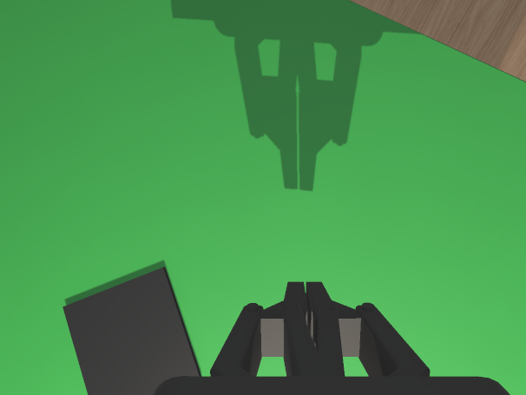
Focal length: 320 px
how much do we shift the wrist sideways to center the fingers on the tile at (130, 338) 10.5 centimeters left
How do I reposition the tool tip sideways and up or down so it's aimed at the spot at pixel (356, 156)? 3.6 centimeters right, 6.2 centimeters up
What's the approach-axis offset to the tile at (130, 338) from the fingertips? 3.9 centimeters
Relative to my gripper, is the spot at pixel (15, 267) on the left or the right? left
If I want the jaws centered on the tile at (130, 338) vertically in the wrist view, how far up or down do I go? 4.8 centimeters down
